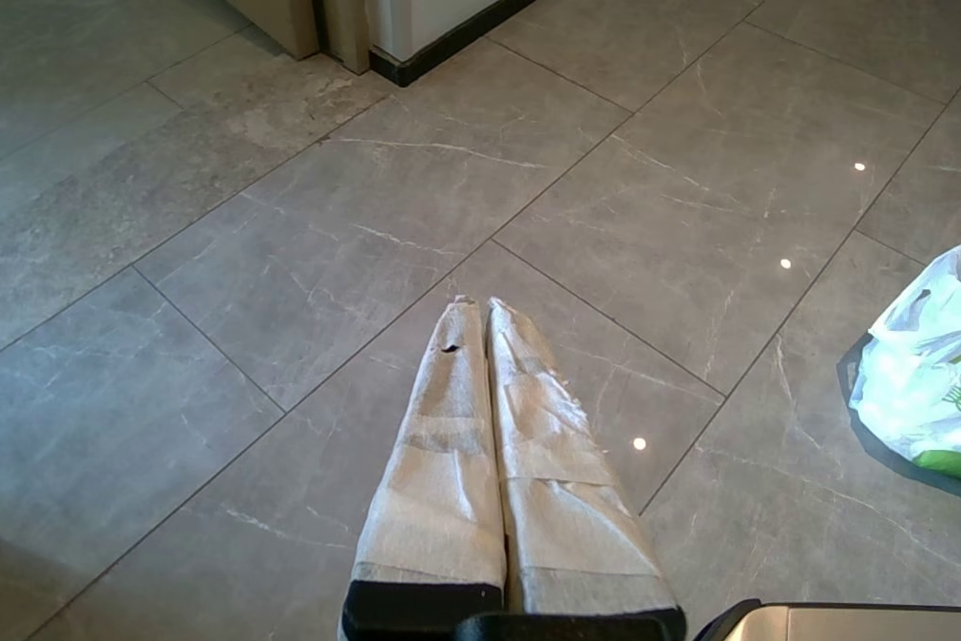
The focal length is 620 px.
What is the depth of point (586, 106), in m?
1.14
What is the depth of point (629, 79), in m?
1.19
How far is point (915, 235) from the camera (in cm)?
96.6
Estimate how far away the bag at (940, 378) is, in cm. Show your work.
Actual span ≈ 25.7 cm
Edge pixels: (940, 256), (940, 473)
Span in pixels = 473 - 256 = 217 px
Depth = focal length × actual span / span in pixels = 620 × 25.7 / 217 = 73.4 cm
